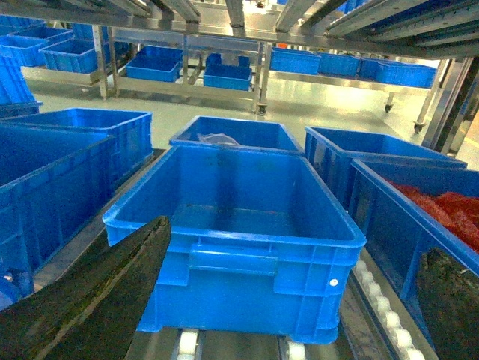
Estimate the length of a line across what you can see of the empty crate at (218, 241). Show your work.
Physical span ≈ 29.5 cm
Edge pixels: (108, 234), (359, 252)
Span in the image = √((359 − 108)² + (252 − 234)²) = 252 px
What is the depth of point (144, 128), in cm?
105.4
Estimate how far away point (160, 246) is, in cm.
9.5
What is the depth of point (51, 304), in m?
0.062
